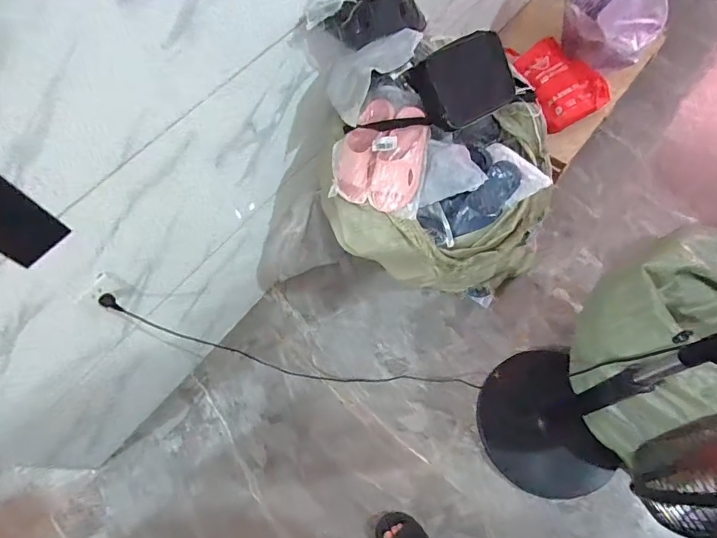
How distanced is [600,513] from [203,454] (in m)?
1.152

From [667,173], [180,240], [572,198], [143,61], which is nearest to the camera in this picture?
[143,61]

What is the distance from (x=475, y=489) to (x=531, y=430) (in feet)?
0.789

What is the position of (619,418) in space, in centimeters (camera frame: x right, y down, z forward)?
(64.8, 36.9, 105.8)

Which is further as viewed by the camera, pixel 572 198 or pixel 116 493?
pixel 572 198

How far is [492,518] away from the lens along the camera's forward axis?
1.207 m

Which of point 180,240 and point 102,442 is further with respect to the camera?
point 102,442

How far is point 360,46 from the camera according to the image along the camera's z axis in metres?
1.011

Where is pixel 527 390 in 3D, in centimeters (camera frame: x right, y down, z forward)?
(51.6, 37.1, 131.2)

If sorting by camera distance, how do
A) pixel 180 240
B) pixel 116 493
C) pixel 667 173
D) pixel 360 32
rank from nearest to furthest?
pixel 360 32 < pixel 180 240 < pixel 116 493 < pixel 667 173

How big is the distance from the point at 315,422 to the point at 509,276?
793 millimetres

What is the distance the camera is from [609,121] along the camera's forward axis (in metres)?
1.808

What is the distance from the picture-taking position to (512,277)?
1467 millimetres

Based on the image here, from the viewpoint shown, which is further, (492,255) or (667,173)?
(667,173)

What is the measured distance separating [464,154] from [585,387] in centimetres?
75.2

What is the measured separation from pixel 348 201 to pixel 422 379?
0.647 m

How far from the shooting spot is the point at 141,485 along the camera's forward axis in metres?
1.290

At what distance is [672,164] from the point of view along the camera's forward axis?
1.851m

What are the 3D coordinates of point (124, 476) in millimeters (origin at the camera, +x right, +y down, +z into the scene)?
(-691, 612, 1315)

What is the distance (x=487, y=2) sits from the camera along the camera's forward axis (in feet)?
5.448

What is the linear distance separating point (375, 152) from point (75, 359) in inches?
33.18

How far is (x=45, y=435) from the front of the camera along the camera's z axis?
1129mm

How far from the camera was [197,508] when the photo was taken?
125.5 centimetres
